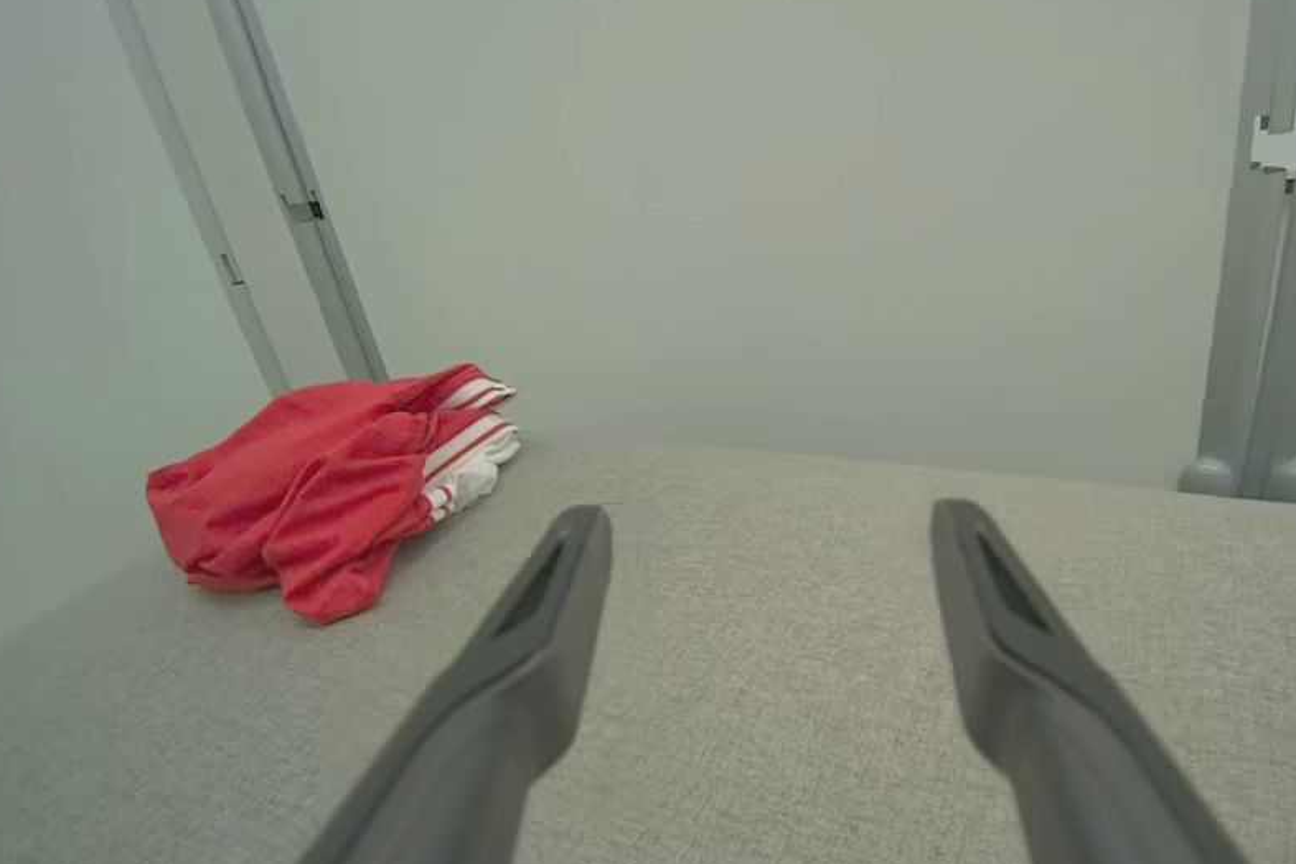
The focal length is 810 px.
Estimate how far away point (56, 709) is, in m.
0.366
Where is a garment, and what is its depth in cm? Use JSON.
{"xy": [365, 459], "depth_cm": 40.8}
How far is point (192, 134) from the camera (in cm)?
85.4
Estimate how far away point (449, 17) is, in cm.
77.8
